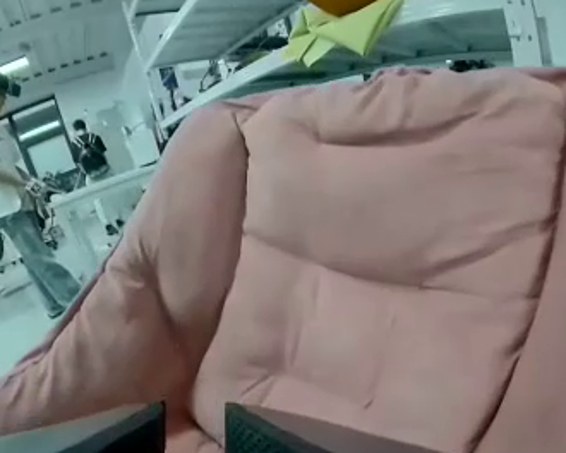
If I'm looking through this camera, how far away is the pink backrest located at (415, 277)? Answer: It's about 0.252m away.
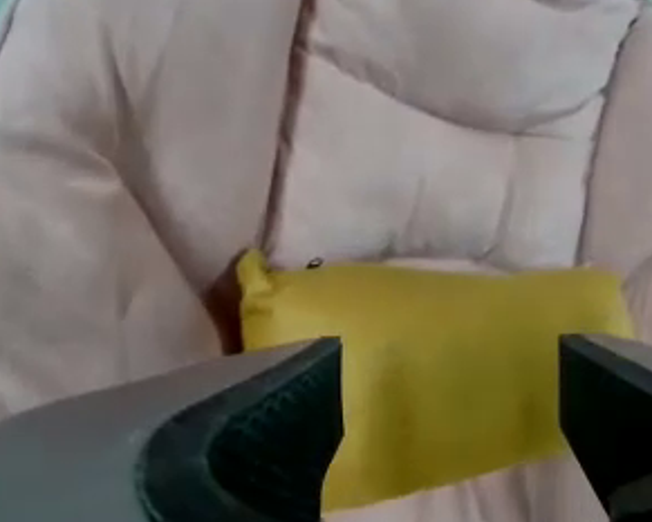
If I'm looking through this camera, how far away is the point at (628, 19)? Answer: It's about 0.209m away.
